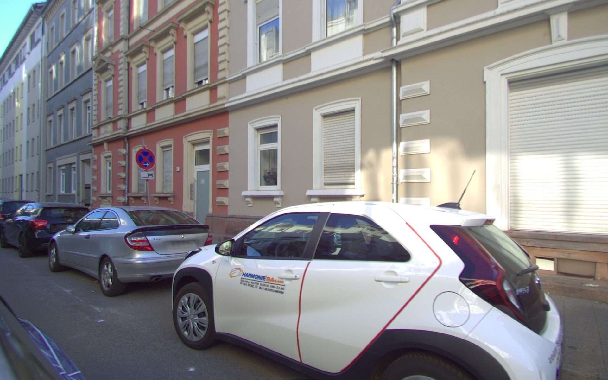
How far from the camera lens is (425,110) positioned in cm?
587

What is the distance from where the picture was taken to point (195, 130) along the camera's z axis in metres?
11.0

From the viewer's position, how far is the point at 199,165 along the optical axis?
461 inches

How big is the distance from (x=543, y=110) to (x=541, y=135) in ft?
1.24

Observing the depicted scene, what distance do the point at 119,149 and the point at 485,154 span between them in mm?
14975

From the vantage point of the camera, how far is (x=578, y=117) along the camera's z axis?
4740mm

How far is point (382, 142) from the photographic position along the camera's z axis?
666cm

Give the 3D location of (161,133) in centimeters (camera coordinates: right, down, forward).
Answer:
(-552, -217, 1264)

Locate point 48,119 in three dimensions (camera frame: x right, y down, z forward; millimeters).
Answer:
(-18500, -4965, 23289)

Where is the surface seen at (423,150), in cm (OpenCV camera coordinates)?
(234, -69, 592)

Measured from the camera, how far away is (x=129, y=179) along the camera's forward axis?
1442 centimetres

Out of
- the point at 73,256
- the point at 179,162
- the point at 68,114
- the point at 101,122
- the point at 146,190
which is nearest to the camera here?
the point at 73,256

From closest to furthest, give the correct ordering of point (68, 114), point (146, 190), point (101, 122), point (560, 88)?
point (560, 88)
point (146, 190)
point (101, 122)
point (68, 114)

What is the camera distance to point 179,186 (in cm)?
1168

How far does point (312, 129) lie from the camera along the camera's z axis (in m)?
7.82

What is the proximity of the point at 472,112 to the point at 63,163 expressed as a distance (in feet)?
78.8

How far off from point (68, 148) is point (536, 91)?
940 inches

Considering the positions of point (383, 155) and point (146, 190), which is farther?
point (146, 190)

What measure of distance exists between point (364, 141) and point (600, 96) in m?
3.78

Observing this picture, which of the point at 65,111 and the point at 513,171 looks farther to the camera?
the point at 65,111

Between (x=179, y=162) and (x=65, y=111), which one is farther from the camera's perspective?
(x=65, y=111)

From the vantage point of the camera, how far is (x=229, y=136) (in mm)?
9884

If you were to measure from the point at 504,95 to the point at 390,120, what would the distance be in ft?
6.66
